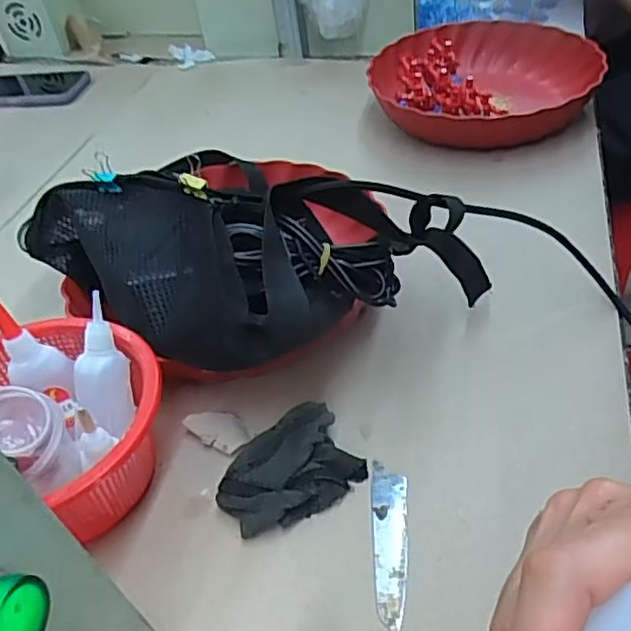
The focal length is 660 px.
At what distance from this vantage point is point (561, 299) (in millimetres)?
485

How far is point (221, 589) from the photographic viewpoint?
0.362m

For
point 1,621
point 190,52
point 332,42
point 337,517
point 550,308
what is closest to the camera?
point 1,621

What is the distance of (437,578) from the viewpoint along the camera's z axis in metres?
0.349

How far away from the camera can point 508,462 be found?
15.80 inches

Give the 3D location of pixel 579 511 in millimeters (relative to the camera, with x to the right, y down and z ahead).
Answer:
(78, 58, 185)

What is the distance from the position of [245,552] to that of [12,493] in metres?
0.174

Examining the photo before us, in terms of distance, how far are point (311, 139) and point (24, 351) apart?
513mm

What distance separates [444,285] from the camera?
1.725 ft

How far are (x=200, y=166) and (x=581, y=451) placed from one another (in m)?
0.395

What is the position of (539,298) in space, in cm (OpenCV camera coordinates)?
(17.0, -1.3, 48.7)

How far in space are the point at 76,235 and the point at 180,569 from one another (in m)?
0.258

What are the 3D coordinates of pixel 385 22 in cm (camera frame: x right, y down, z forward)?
(8.9, -36.2, 83.5)

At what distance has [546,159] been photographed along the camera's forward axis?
25.51 inches

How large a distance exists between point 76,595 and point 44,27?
0.891 meters

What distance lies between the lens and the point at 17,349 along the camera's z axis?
1.397ft

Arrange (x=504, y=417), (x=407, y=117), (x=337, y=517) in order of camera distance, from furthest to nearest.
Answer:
(x=407, y=117) > (x=504, y=417) > (x=337, y=517)

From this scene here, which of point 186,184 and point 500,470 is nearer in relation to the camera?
point 500,470

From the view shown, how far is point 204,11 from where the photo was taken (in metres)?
0.954

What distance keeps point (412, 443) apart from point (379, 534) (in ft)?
0.232

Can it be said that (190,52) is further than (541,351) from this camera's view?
Yes

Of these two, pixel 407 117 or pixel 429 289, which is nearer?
pixel 429 289

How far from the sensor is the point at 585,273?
1.579 ft
